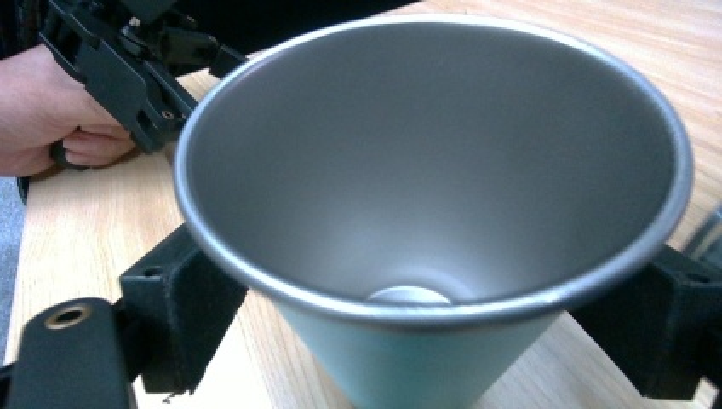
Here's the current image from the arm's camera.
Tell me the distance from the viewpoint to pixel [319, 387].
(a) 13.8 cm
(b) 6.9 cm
(a) 13.8 cm
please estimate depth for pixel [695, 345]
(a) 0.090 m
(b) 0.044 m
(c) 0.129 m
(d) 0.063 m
(d) 0.063 m
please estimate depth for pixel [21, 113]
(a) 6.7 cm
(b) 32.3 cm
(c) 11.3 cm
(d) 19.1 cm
(d) 19.1 cm
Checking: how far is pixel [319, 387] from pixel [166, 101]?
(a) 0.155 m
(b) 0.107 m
(a) 0.155 m
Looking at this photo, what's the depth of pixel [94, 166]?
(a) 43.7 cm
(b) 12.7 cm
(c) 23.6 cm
(c) 23.6 cm
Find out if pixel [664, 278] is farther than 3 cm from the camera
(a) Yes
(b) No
(a) Yes
